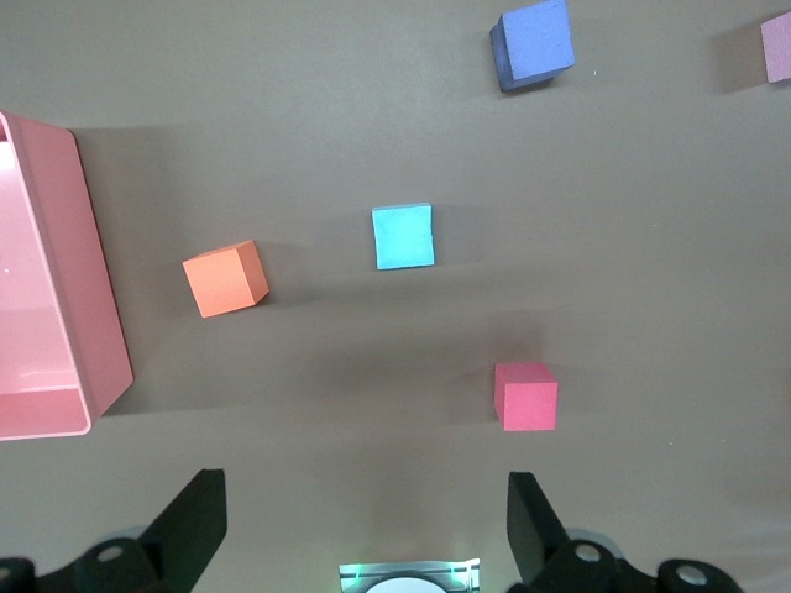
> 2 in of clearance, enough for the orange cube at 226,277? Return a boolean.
False
